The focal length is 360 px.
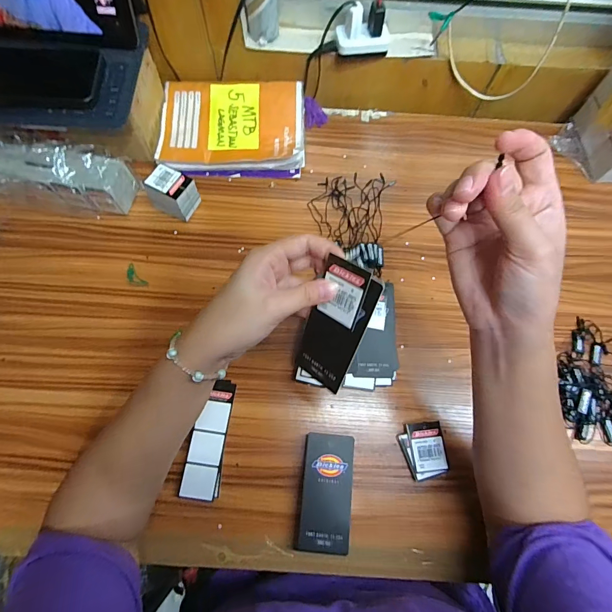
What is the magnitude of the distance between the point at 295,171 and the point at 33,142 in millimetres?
332

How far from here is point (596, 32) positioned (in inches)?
20.19

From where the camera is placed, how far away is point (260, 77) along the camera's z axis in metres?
0.556

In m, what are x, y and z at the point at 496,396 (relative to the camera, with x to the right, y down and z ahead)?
(0.144, 0.069, 0.272)

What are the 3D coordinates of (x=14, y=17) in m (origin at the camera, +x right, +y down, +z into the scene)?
(-0.334, -0.330, 0.413)

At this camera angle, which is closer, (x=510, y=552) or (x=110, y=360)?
(x=510, y=552)

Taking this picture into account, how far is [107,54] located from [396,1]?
0.378m

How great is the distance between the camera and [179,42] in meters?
0.496

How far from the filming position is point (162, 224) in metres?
0.489

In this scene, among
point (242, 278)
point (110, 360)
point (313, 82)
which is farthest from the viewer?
point (313, 82)

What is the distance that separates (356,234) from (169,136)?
30.3 cm

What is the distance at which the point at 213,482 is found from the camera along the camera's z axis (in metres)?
0.375

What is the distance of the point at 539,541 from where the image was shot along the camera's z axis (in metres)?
0.283

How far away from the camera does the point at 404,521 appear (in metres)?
0.381

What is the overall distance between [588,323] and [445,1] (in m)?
0.456

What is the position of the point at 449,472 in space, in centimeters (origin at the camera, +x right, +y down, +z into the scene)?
(15.5, 18.0, 39.0)

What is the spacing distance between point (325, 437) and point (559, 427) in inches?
8.28

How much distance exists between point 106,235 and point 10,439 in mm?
263

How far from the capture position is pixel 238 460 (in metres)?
0.391

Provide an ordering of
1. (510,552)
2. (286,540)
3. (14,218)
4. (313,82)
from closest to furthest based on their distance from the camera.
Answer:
(510,552) < (286,540) < (14,218) < (313,82)

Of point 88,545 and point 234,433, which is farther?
point 234,433

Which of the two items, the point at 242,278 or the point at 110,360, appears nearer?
the point at 242,278

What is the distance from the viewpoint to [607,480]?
0.403 metres
